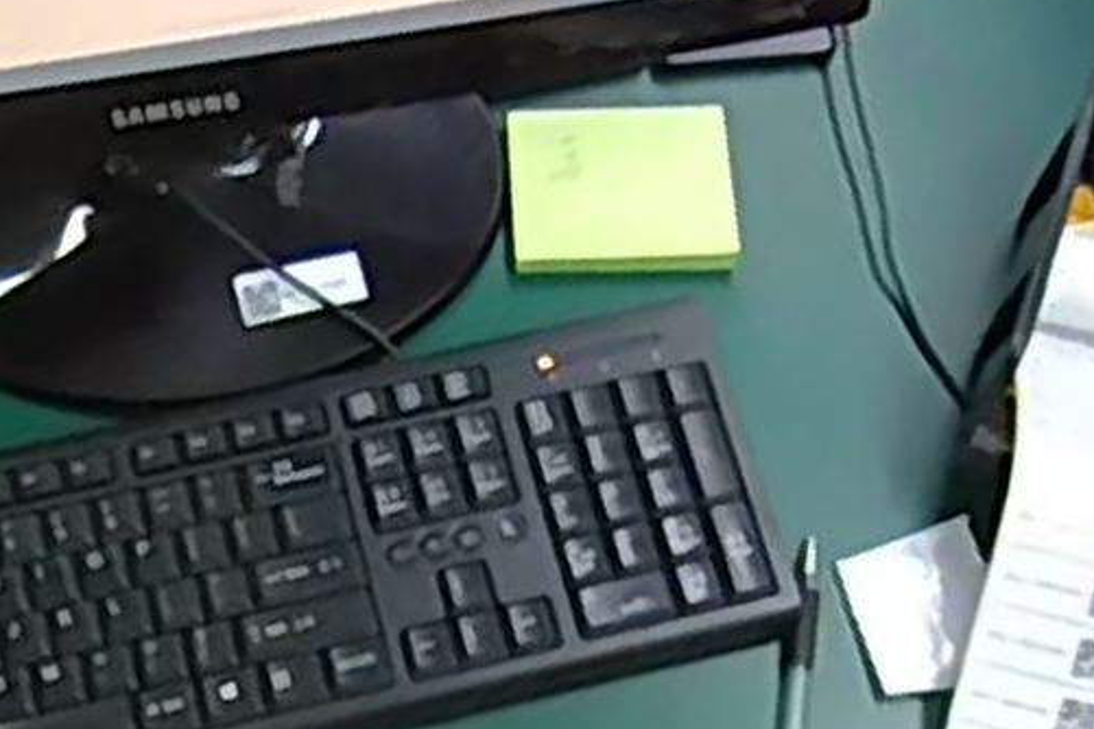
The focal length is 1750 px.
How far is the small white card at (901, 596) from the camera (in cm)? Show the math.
Endpoints: (898, 538), (953, 688)
Actual size ≈ 5.6 cm
Size in the image = sqrt((953 - 898)^2 + (688 - 538)^2) = 160 px
Distance = focal length * actual size / size in the image = 1750 * 5.6 / 160 = 61.2 cm
